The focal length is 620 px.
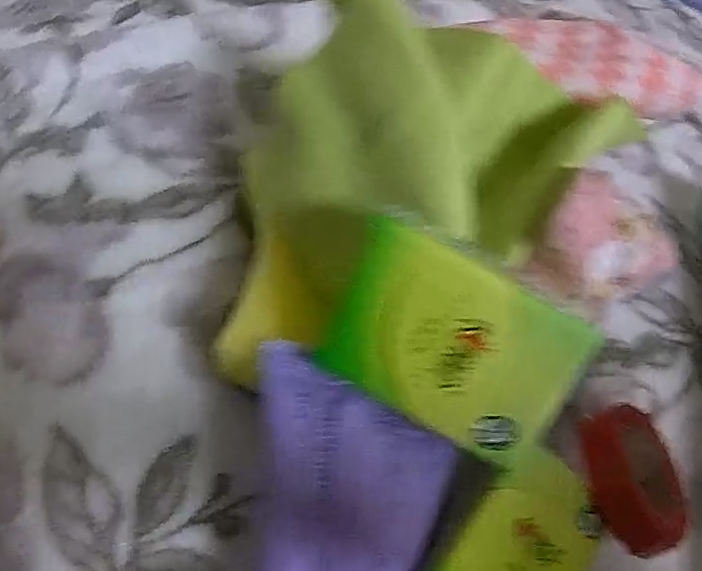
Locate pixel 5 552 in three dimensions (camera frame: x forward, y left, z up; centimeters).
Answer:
(15.7, 10.7, -7.9)

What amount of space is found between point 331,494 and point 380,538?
17 millimetres

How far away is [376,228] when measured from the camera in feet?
0.491

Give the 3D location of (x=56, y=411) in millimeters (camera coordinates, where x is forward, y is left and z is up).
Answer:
(185, 97, -39)

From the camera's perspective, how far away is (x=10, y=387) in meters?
0.186

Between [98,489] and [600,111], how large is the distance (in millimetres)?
206

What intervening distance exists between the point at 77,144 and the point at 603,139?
0.208 metres

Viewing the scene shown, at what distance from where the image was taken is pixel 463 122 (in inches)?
7.72

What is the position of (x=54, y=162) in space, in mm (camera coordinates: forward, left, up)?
(242, 123, 59)

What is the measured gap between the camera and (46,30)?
29.5 centimetres

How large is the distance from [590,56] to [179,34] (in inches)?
7.41

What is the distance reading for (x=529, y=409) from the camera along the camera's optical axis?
5.96 inches

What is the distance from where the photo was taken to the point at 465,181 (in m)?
0.181

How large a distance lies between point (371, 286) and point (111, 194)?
0.135 meters

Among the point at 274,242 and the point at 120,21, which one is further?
the point at 120,21

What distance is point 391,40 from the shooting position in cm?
18.6

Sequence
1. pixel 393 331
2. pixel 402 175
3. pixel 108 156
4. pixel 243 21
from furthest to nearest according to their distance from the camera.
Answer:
pixel 243 21 → pixel 108 156 → pixel 402 175 → pixel 393 331

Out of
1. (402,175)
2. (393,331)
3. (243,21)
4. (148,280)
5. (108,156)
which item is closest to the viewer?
(393,331)

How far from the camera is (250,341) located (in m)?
0.178

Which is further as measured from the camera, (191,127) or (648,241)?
(191,127)

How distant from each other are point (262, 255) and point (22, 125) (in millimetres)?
149

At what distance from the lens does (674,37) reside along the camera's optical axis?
41.3 centimetres

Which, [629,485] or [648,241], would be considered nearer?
[629,485]
